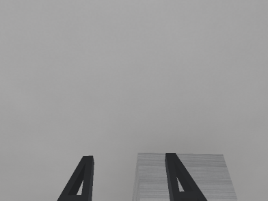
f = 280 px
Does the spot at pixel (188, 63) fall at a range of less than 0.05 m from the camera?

no

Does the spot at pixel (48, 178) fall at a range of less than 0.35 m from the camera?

yes

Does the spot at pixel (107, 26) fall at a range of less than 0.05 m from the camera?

no

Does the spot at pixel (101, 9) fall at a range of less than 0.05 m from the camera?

no

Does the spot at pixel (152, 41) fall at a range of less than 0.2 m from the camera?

yes

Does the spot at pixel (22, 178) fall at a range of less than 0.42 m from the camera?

yes

